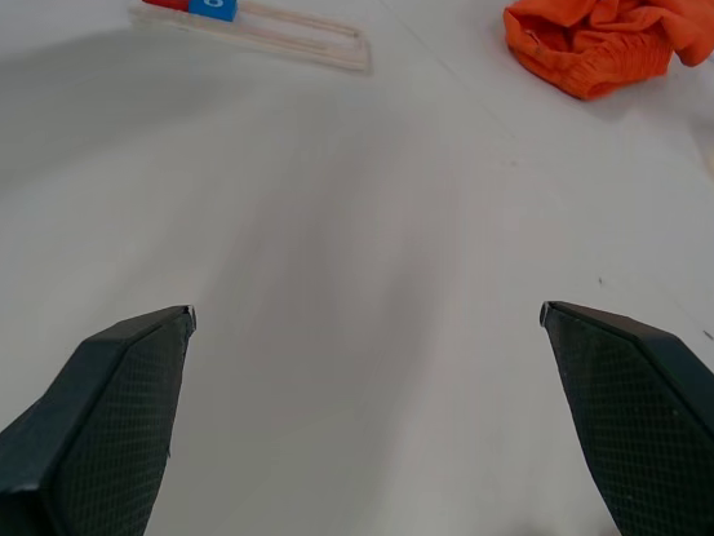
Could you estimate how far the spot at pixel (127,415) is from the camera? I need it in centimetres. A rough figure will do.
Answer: ~7 centimetres
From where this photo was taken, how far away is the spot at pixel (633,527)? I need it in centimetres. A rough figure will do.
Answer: ~7 centimetres
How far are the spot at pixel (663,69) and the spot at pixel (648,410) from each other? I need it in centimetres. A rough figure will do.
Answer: ~53 centimetres
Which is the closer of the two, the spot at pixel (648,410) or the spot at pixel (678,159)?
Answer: The spot at pixel (648,410)
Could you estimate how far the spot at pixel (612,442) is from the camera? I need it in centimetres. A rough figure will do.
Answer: ~8 centimetres
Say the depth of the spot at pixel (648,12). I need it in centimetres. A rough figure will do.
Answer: ~44 centimetres
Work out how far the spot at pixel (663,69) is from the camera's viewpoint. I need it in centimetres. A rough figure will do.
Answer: ~49 centimetres
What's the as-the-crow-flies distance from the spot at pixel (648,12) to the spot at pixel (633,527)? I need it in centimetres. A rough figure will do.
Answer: ~50 centimetres
